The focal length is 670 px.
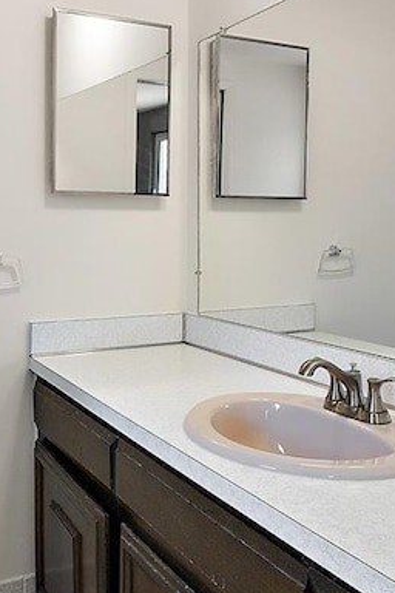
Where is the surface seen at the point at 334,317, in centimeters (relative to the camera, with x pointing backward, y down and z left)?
(-181, 5, -35)

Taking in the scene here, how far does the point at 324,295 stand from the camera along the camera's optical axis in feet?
6.04

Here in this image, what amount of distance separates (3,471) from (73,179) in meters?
0.95

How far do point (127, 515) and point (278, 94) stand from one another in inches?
48.8

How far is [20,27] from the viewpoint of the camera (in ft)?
6.51

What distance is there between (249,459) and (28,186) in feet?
4.01

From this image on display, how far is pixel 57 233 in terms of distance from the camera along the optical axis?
6.96ft

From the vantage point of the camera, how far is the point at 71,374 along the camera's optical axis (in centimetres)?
186

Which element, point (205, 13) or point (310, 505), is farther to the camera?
point (205, 13)

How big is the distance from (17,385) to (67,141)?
792mm

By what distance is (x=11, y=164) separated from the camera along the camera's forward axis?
201 centimetres

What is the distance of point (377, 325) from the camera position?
169cm

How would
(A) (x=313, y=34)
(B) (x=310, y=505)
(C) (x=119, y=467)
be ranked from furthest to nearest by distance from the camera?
(A) (x=313, y=34)
(C) (x=119, y=467)
(B) (x=310, y=505)

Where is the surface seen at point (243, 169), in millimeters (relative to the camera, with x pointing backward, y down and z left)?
(-2132, -416, -139)

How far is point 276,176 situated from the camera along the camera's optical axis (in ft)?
6.57

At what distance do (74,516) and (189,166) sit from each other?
1231 millimetres

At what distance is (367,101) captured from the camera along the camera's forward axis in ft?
5.55

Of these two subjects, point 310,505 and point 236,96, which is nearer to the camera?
point 310,505

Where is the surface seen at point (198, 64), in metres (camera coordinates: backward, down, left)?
(-2.28, -0.82, 0.00)

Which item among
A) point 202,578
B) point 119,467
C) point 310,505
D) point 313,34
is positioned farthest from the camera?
point 313,34

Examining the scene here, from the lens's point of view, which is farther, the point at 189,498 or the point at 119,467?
the point at 119,467

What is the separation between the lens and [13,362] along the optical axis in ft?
6.83

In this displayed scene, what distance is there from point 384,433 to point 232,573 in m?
0.45
